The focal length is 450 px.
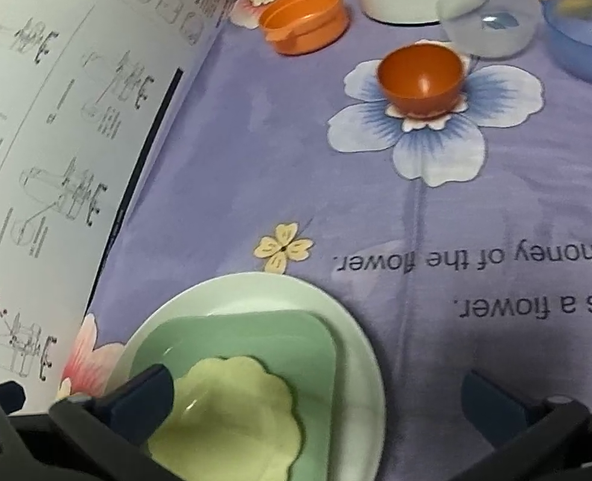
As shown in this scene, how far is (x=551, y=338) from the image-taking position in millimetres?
203

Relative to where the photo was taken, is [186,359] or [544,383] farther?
[186,359]

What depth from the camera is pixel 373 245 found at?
0.279 m

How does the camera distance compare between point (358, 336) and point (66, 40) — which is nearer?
point (358, 336)

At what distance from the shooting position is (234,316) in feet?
0.893

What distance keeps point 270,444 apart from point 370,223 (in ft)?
0.498

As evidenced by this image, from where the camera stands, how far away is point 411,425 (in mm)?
209

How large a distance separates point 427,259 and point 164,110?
13.75 inches

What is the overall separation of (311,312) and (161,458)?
5.05 inches

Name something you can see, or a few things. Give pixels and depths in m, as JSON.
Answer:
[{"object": "small orange bowl", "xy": [420, 77], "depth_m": 0.327}, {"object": "white plate", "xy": [359, 366], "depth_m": 0.219}]

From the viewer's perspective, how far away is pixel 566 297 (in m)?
0.211

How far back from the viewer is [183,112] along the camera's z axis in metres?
0.444

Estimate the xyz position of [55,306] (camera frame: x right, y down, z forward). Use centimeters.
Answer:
(-22.3, 5.8, 36.8)

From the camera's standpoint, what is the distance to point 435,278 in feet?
0.819

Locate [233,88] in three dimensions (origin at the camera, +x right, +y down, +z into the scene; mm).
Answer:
(-65, -158, 442)

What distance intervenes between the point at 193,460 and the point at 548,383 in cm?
20.0

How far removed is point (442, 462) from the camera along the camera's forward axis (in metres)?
0.192

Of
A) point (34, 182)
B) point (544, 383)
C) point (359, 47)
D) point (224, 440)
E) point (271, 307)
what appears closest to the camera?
point (544, 383)
